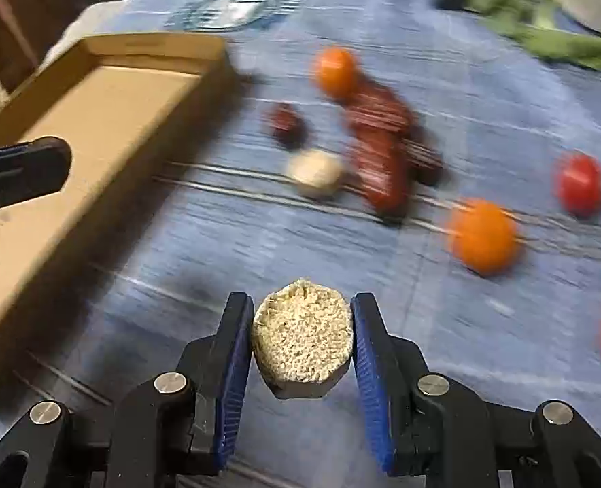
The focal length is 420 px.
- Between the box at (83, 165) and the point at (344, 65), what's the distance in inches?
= 7.8
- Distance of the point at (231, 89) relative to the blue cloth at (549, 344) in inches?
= 10.4
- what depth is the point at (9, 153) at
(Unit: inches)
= 5.5
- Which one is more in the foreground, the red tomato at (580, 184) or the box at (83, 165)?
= red tomato
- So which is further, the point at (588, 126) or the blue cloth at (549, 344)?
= point at (588, 126)
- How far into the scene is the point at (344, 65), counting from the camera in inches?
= 9.6
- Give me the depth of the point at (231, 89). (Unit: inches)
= 11.5
